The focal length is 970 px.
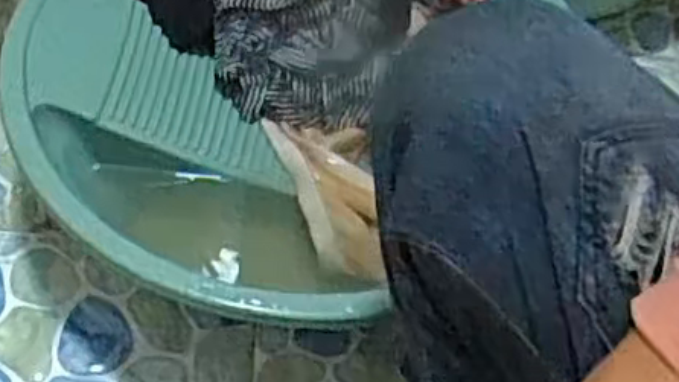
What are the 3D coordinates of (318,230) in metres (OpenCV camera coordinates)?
(-0.018, 0.032, 0.812)

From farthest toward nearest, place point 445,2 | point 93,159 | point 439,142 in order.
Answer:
point 445,2 → point 93,159 → point 439,142

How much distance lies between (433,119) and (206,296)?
28.0 centimetres

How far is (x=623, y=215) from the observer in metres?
0.45

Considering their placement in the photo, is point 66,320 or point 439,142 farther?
point 66,320

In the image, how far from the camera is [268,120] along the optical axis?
88.0 centimetres

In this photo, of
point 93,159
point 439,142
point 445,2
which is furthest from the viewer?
point 445,2

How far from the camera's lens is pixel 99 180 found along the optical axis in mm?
841

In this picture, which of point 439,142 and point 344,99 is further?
point 344,99

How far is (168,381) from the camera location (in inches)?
31.96

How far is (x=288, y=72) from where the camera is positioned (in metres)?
0.88

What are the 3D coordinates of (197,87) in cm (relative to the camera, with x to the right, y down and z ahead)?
(-13.1, -9.5, 87.9)

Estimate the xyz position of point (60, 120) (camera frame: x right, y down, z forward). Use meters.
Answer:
(-0.233, -0.058, 0.789)

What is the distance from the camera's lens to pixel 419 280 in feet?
1.57

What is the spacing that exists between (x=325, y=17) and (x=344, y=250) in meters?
0.22

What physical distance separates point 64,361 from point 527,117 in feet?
1.65

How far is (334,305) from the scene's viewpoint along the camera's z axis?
684mm

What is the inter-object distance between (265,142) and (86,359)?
0.25 metres

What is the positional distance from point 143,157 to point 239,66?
122mm

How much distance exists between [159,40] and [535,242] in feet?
1.74

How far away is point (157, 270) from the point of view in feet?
2.23

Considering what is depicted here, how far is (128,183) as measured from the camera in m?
0.84
